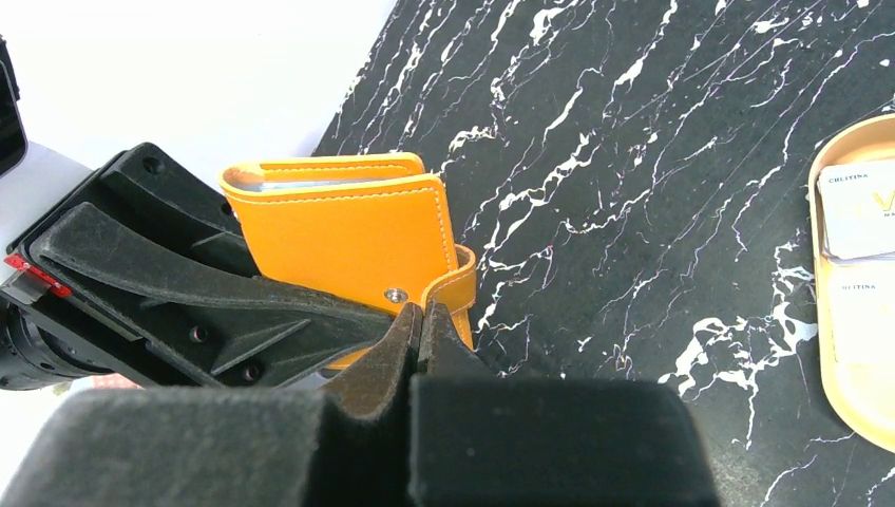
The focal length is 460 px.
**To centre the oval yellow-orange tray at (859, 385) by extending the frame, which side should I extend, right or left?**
Right.

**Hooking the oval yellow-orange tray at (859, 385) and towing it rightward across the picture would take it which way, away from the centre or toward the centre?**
Away from the centre.

